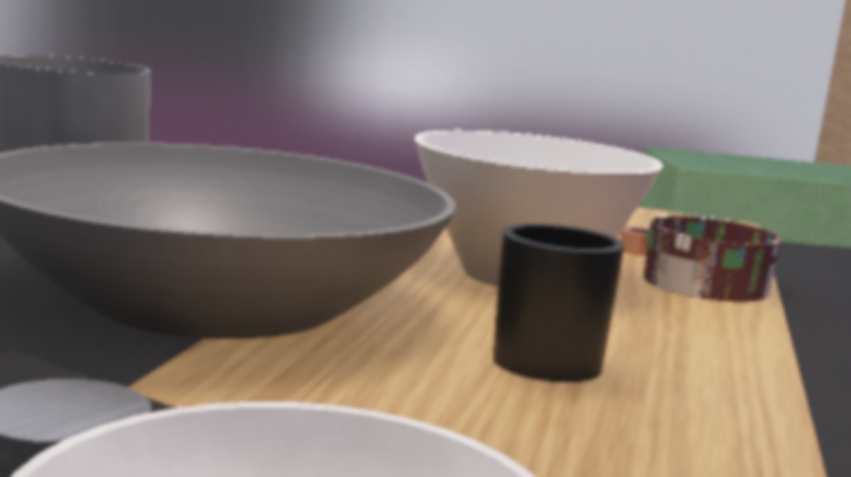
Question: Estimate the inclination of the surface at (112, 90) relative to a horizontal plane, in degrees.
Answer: Roughly 90°

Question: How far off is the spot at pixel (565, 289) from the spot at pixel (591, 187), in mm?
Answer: Roughly 121 mm

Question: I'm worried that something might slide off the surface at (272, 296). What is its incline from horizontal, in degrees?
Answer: Roughly 46°

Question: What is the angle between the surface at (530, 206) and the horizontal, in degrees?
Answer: Roughly 66°

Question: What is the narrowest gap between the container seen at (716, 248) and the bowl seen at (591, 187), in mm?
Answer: Roughly 20 mm

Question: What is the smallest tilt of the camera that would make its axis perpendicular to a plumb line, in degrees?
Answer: Roughly 12°

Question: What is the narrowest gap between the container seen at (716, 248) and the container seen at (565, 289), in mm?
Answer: Roughly 142 mm

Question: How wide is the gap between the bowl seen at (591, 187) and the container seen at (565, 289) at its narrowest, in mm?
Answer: Roughly 61 mm

